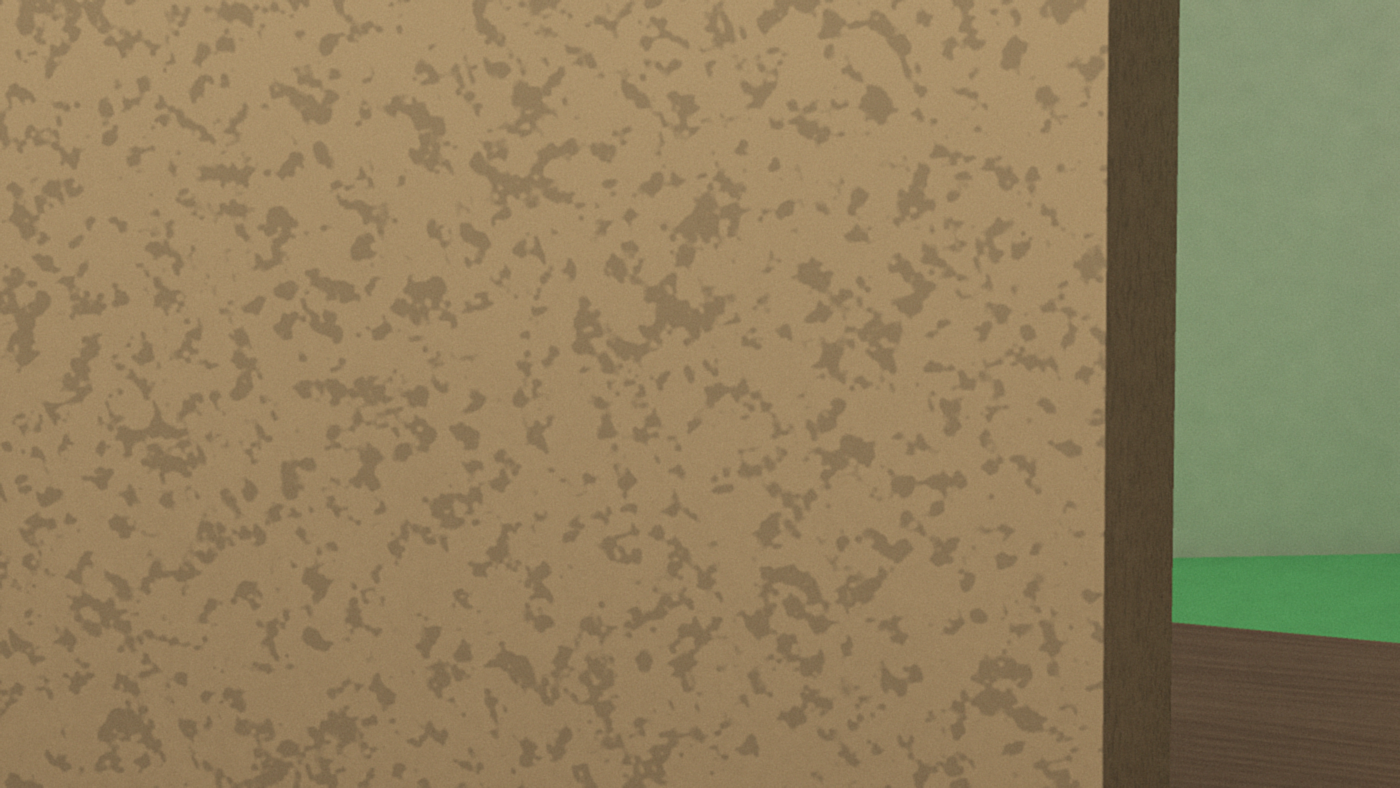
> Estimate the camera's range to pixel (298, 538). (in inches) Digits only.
13.0
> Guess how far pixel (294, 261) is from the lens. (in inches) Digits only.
12.8
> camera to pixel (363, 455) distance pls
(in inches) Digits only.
12.9
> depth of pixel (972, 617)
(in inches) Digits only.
12.5
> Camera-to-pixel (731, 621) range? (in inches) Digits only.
12.7
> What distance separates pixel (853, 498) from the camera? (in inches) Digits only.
12.5
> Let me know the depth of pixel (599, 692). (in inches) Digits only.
12.9
